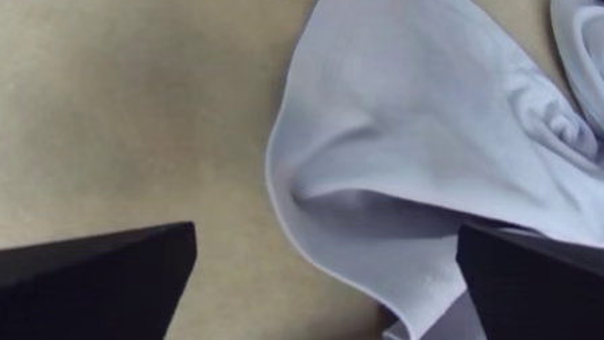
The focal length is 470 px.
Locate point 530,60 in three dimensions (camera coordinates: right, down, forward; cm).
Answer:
(10.8, -5.0, 19.8)

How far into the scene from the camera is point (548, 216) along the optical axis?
0.143m

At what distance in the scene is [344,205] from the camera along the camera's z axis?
148mm

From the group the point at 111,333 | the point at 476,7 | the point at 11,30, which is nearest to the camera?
the point at 111,333

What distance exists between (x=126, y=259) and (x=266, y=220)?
0.236 ft

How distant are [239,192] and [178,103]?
0.114 feet

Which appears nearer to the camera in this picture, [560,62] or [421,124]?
[421,124]

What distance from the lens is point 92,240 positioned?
3.03 inches

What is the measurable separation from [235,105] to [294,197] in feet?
0.120

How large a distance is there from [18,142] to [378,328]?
0.428 ft

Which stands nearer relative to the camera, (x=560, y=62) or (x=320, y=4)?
(x=320, y=4)

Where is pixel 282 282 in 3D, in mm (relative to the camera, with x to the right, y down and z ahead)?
(-6, 35, 144)

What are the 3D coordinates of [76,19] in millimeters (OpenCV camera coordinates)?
(-78, -49, 141)

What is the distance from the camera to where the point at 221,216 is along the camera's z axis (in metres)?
0.142

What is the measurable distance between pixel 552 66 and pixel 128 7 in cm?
20.2

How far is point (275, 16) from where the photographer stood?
16.6 cm

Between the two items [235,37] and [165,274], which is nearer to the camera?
[165,274]

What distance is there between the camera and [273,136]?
151mm

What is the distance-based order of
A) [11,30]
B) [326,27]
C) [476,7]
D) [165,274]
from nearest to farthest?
[165,274] < [11,30] < [326,27] < [476,7]

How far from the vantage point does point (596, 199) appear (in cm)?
15.5

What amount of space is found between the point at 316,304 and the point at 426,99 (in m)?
0.085

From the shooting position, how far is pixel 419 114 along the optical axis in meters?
0.166

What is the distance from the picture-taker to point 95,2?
144mm
